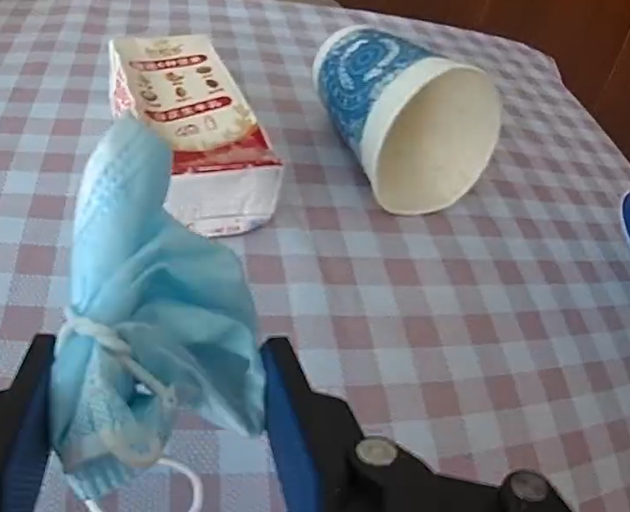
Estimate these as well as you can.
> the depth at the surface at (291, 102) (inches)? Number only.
12
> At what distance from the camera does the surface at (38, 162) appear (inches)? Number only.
8
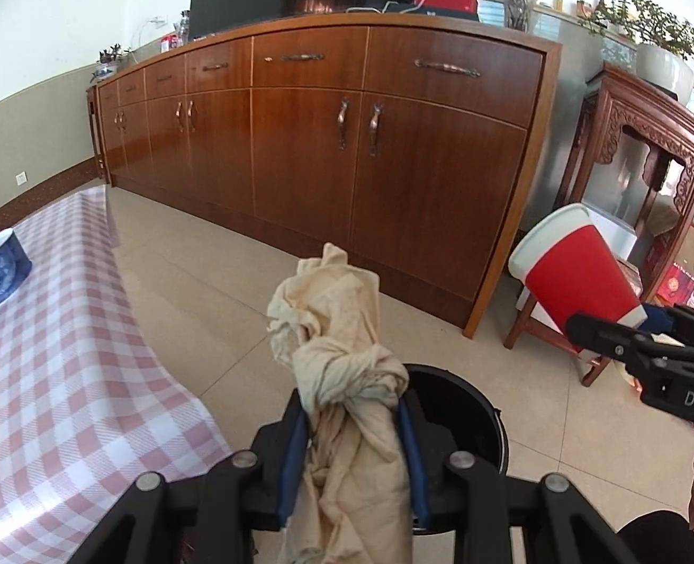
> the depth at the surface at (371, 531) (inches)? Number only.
3
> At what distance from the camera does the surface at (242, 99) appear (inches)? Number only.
34
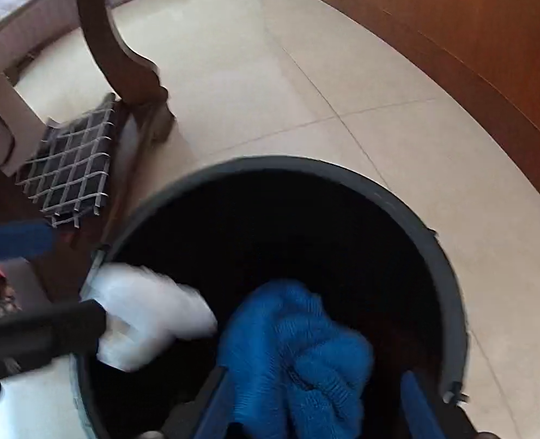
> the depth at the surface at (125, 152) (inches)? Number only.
22
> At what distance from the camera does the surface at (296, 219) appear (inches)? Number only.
11
